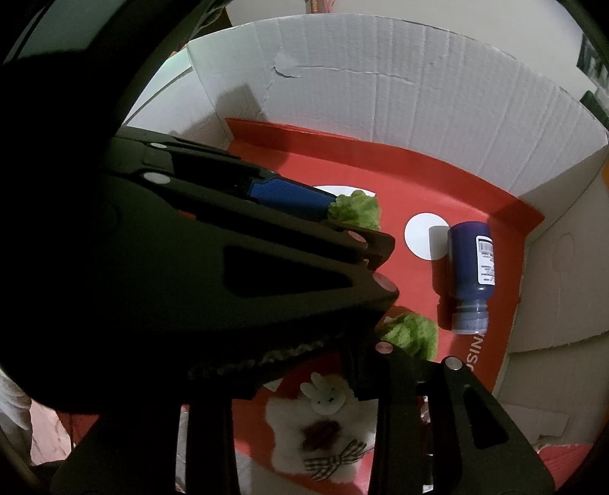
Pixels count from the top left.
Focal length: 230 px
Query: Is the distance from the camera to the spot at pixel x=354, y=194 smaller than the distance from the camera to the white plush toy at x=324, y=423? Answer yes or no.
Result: no
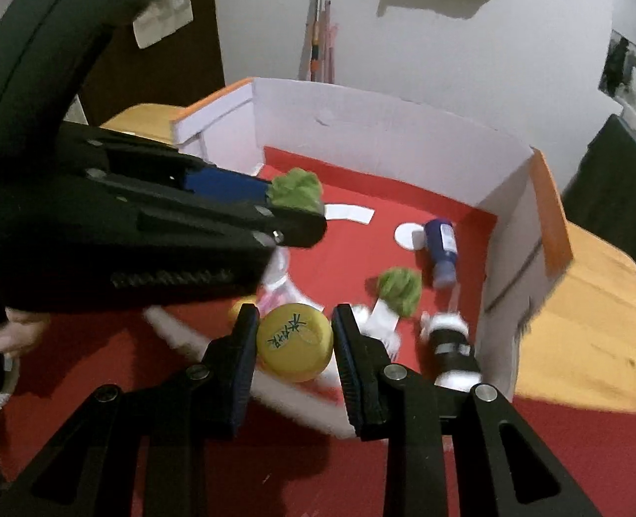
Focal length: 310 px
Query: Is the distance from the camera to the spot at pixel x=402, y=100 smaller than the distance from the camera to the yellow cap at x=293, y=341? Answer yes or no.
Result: no
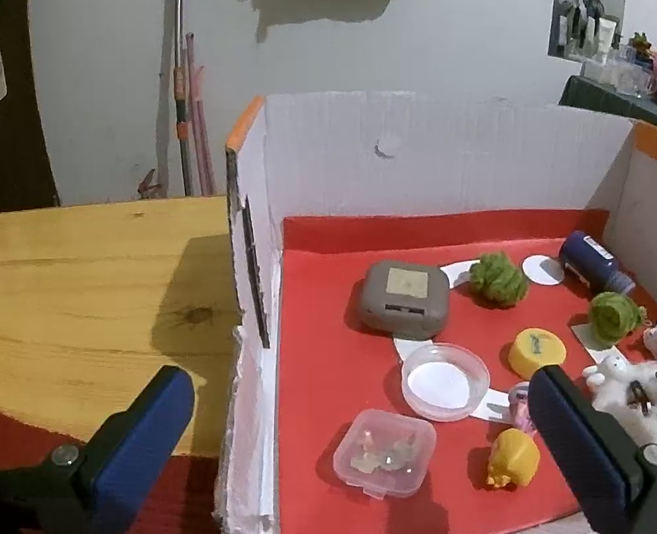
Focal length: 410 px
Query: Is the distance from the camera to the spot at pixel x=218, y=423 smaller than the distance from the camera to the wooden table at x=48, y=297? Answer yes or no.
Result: yes
